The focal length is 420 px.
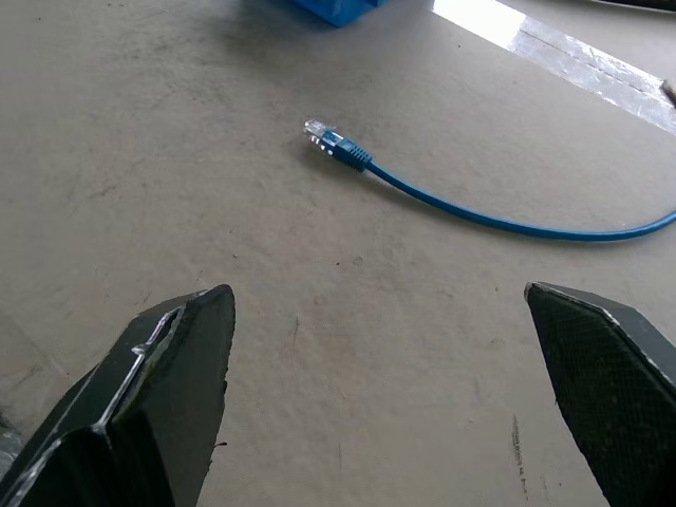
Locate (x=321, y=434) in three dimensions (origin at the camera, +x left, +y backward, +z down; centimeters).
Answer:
(0.4, -14.9, 6.5)

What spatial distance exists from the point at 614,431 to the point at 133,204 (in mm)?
193

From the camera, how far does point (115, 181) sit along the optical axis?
19.8 centimetres

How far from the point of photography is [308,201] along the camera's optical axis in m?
0.207

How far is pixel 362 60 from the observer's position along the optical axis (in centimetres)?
27.9

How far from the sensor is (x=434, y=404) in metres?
0.160

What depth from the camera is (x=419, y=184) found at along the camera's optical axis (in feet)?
0.736

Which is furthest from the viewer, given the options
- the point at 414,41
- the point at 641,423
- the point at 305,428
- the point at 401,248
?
the point at 414,41

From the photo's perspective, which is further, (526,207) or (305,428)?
(526,207)

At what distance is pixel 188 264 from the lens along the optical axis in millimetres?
179

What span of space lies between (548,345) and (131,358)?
84mm

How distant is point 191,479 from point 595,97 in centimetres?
34.8

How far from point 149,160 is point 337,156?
0.313 feet

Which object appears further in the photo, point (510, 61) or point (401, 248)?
point (510, 61)

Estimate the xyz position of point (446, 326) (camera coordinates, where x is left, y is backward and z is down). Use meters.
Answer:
(-0.049, -0.180, 0.032)

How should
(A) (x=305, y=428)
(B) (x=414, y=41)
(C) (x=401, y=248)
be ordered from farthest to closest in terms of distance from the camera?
1. (B) (x=414, y=41)
2. (C) (x=401, y=248)
3. (A) (x=305, y=428)

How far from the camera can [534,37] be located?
0.328 m

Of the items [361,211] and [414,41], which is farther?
[414,41]

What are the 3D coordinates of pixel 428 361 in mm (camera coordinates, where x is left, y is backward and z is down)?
(-39, -170, 44)

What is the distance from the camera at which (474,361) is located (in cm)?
17.2

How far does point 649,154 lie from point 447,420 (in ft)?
0.784

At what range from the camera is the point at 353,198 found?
212 mm

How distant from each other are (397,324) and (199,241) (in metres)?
0.095
